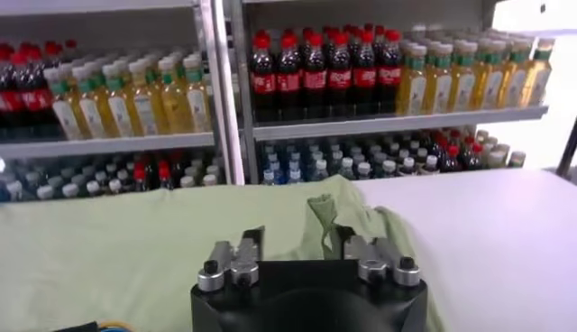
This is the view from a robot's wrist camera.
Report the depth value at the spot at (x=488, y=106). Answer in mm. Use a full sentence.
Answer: The spot at (x=488, y=106) lies at roughly 877 mm from the camera.
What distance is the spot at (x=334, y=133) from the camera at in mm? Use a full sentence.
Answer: In camera coordinates, the spot at (x=334, y=133) has a depth of 866 mm.
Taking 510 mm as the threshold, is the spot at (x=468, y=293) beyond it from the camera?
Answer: no
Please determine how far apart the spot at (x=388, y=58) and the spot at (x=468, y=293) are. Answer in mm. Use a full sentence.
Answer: Taking depth into account, the spot at (x=388, y=58) and the spot at (x=468, y=293) are 713 mm apart.
